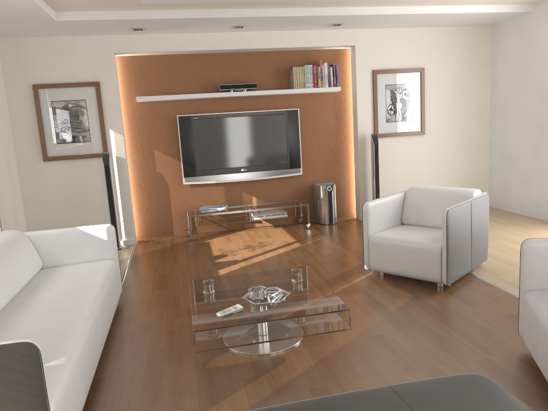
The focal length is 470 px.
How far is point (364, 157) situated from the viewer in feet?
21.0

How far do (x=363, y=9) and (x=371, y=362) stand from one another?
4.04 meters

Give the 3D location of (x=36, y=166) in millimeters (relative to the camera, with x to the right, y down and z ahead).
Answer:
(-2803, -457, 5593)

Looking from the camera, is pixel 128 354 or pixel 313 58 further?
pixel 313 58

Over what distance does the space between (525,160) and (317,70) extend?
9.52 ft

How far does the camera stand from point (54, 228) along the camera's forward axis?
574cm

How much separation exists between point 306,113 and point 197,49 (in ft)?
5.39

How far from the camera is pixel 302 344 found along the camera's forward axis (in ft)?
9.79

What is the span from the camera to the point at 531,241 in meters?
2.62

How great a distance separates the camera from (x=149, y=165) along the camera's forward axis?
20.0 feet

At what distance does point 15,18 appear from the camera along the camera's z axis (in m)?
4.51

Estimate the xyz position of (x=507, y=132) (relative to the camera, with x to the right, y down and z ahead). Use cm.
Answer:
(313, -97, 637)

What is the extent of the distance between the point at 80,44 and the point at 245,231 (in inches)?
118

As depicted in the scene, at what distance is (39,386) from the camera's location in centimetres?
174

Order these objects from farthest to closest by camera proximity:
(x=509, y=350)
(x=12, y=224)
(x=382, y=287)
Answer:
1. (x=12, y=224)
2. (x=382, y=287)
3. (x=509, y=350)

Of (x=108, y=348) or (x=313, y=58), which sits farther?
(x=313, y=58)

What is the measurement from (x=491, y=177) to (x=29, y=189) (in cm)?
612

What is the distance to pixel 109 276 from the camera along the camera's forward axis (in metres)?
3.44

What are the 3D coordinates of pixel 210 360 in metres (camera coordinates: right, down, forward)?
(-0.38, 0.93, 2.85)

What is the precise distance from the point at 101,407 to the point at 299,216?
14.6 feet

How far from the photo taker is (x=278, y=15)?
5.10 m

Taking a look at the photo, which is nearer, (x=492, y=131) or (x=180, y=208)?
(x=180, y=208)

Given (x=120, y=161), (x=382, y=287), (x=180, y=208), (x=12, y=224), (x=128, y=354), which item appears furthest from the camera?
(x=180, y=208)
